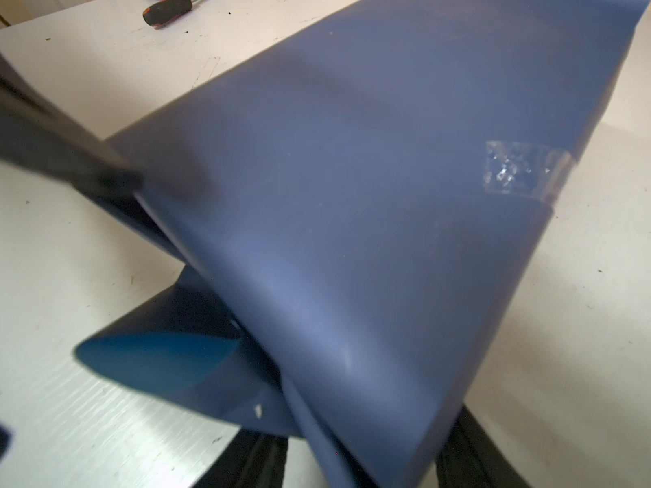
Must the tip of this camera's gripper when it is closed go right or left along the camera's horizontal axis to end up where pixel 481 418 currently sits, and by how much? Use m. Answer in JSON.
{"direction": "right", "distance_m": 0.053}

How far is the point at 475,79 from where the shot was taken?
0.326 ft

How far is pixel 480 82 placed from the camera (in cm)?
9.8

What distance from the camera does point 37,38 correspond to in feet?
1.210

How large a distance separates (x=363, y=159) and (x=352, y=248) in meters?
0.031

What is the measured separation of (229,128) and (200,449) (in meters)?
0.118

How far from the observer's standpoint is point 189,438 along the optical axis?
12.2 cm

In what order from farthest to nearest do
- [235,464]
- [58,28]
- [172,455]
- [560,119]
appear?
1. [58,28]
2. [172,455]
3. [560,119]
4. [235,464]

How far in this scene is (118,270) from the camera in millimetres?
172

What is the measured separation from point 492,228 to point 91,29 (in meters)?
0.507

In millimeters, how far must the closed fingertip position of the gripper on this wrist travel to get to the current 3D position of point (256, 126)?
93

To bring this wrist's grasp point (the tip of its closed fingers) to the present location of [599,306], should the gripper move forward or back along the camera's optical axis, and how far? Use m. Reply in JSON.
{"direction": "forward", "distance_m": 0.023}

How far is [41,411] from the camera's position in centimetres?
13.8

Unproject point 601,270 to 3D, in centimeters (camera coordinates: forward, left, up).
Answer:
(12.7, -14.7, -1.3)

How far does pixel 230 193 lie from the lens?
0.266 feet

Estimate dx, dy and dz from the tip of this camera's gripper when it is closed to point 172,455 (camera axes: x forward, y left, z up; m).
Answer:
(0.025, 0.071, -0.031)

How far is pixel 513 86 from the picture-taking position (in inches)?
3.80

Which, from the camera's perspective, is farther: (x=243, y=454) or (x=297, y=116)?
(x=297, y=116)

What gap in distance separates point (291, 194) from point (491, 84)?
8.8 centimetres

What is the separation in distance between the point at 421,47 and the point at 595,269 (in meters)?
0.139

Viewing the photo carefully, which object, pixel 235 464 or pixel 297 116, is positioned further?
pixel 297 116

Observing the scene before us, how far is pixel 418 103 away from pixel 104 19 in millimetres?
478

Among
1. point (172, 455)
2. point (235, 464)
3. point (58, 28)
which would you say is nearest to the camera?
point (235, 464)

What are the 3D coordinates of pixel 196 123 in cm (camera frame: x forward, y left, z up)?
(10.0, 4.4, 3.9)

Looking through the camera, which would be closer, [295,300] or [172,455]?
[295,300]

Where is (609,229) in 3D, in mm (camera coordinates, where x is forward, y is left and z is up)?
(137, -164, 8)

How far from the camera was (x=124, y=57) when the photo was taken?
1.050ft
